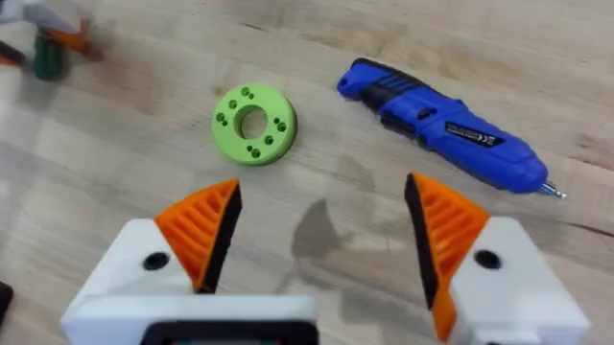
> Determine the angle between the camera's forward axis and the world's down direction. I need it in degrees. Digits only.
12
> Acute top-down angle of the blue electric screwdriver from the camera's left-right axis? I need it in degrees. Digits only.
35
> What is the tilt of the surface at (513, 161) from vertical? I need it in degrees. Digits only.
73
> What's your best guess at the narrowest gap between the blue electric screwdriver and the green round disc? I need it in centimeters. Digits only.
5
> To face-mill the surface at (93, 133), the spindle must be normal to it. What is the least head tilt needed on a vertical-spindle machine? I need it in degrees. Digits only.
0
